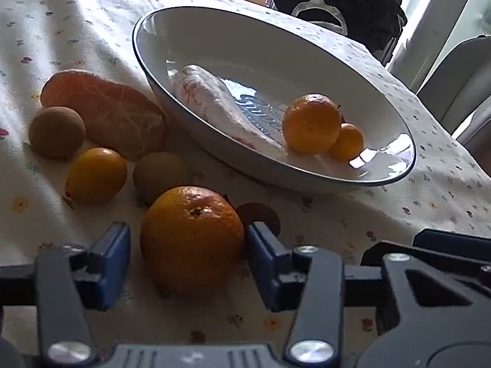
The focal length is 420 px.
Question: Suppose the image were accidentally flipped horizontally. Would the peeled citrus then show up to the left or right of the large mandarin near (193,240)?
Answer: right

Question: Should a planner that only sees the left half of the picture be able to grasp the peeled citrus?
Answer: yes

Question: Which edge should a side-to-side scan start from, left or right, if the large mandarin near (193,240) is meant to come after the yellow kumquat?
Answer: left

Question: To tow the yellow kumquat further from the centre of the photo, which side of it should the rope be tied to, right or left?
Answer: left

